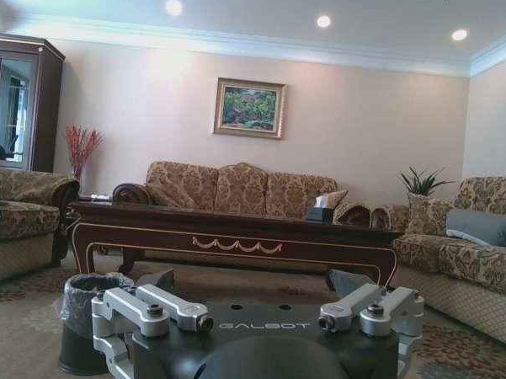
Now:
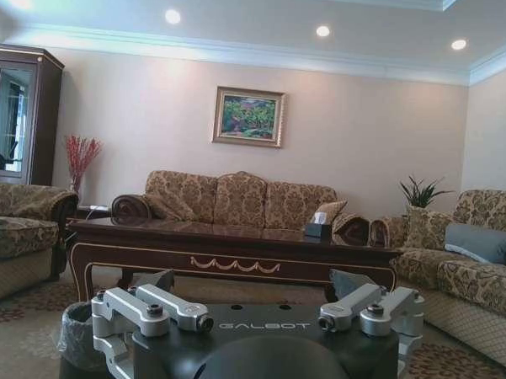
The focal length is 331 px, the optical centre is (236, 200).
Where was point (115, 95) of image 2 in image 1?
[116, 87]
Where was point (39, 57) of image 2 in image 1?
[40, 47]
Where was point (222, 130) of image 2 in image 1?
[223, 122]
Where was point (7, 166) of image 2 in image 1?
[8, 159]
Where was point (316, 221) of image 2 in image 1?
[318, 204]
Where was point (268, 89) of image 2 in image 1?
[268, 81]
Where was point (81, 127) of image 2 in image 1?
[81, 120]
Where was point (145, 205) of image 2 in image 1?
[146, 194]
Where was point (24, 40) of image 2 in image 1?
[25, 30]
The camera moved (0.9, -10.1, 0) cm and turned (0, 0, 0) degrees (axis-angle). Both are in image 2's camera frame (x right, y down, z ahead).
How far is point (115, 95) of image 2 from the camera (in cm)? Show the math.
Same point in image 1: (116, 87)
Lens distortion: small
Corrected for the turn = (116, 87) rotated by (0, 0, 0) degrees = (116, 87)
Shift in y = 87 - 95 = -8 px, too small to triangulate
Estimated depth ~ 375.1 cm
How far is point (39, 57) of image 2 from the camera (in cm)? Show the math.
Same point in image 1: (40, 47)
Lens distortion: small
Corrected for the turn = (40, 47) rotated by (0, 0, 0) degrees = (40, 47)
Shift in y = 47 - 57 = -10 px
Pixels from centre = 47 - 200 = -153 px
Depth = (focal length * move down - pixels from centre * move ahead) / shift = (331 * (-10.1) - (-153) * 0) / (-10) = (-3343.1 - 0) / (-10) = -3343.1 / (-10) = 334.3 cm
